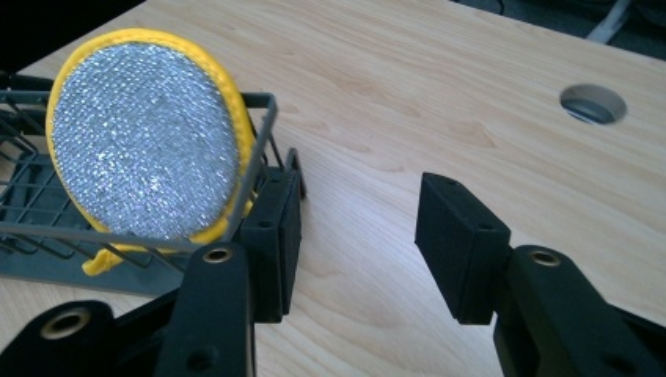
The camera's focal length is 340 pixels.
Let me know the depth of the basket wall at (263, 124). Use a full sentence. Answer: The distance between the lens and the basket wall at (263, 124) is 17.6 cm.
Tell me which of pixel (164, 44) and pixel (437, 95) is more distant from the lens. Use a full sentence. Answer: For pixel (164, 44) versus pixel (437, 95), the deeper object is pixel (437, 95).
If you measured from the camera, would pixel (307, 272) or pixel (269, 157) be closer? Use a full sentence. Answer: Comparing how far pixel (307, 272) and pixel (269, 157) are from the camera, the nearer is pixel (307, 272).
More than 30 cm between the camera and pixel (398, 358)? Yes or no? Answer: no
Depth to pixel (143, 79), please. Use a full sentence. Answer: The scene depth at pixel (143, 79) is 16.7 cm.
